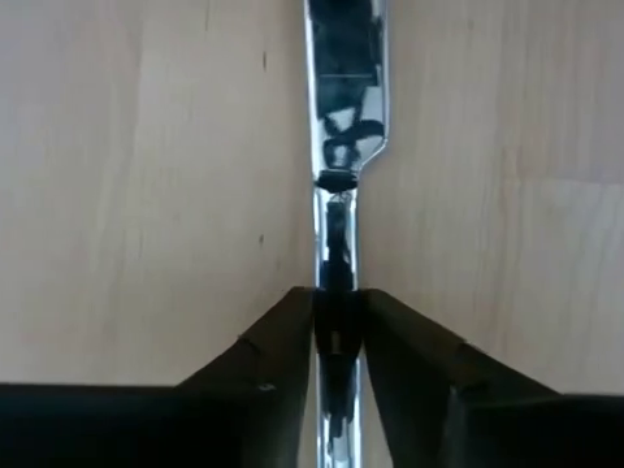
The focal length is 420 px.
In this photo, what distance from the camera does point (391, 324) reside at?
84mm

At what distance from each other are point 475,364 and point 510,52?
2.68 inches

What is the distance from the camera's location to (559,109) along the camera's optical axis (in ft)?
0.311

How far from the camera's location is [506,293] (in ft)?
0.315

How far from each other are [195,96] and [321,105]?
0.095 feet

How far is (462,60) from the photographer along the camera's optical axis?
0.092m

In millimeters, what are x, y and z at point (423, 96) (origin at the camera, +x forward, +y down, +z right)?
(89, -28, 23)

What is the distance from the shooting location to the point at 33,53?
92 millimetres

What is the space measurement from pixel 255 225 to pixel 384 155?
0.100 ft

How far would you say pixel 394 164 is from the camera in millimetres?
89

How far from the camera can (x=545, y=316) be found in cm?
9.6

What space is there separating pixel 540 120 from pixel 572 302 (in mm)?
41

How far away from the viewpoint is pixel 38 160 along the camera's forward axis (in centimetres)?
9.3

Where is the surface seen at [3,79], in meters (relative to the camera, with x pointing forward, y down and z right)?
(0.092, -0.035, -0.071)
